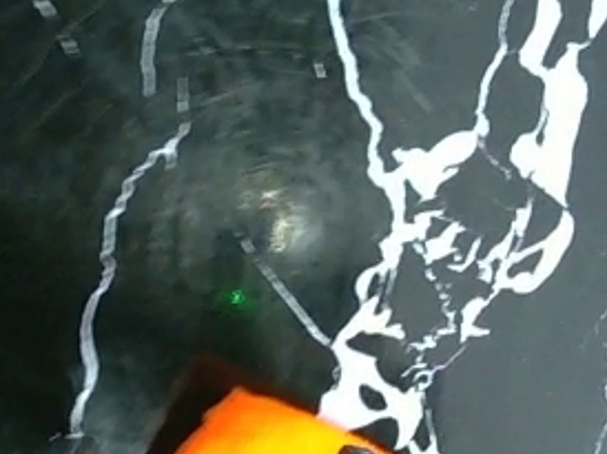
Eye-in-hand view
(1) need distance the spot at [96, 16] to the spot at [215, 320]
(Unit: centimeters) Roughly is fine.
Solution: 6
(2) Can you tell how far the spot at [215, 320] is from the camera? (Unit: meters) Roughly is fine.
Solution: 0.16
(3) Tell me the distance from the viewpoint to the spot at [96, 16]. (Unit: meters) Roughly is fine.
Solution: 0.13
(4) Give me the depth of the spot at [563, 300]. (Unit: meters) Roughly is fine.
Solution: 0.20
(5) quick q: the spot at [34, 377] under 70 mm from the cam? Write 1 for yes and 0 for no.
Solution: 0
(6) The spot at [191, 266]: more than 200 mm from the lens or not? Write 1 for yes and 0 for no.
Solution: 0
